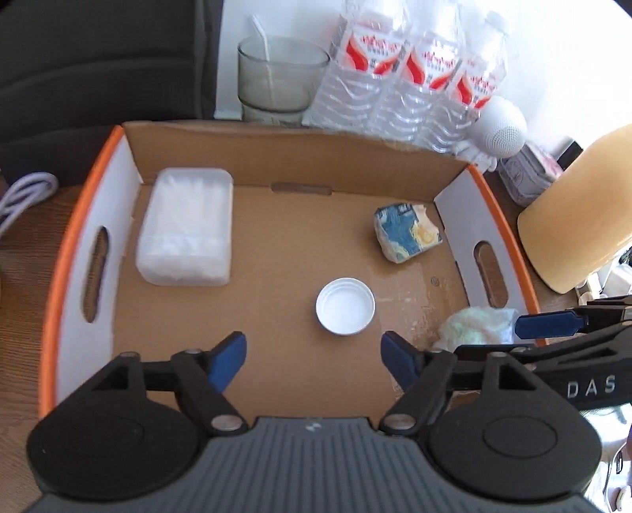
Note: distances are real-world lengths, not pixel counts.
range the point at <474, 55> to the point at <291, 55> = 7.5 inches.
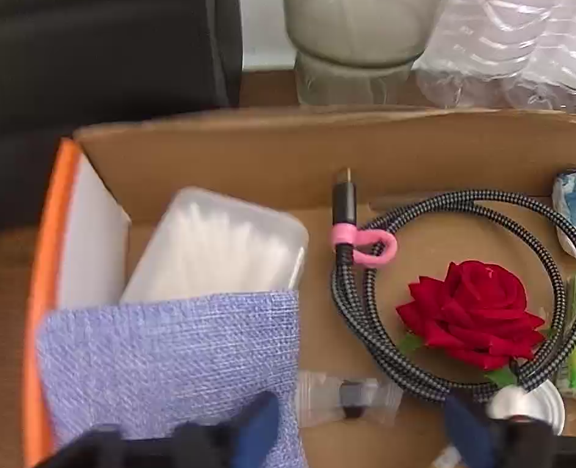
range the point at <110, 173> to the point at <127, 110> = 1.2 inches.
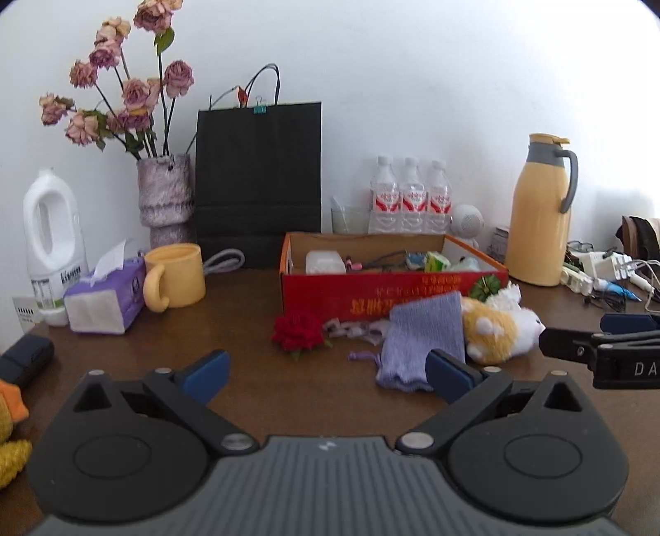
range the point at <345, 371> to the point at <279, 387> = 2.8 inches.
